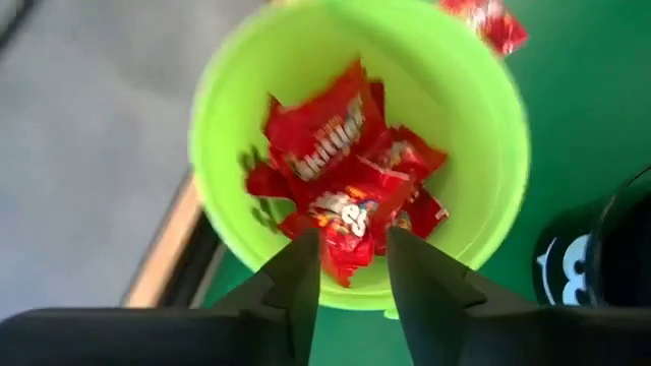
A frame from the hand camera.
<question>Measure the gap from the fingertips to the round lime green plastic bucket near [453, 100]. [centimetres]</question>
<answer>11.4</answer>
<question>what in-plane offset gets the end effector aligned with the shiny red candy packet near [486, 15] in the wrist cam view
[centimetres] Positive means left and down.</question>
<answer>-12.4, -9.7</answer>
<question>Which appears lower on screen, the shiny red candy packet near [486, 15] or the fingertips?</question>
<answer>the fingertips</answer>
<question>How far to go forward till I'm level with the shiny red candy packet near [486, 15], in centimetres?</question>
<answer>21.5</answer>
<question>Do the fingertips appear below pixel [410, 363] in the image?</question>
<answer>no</answer>
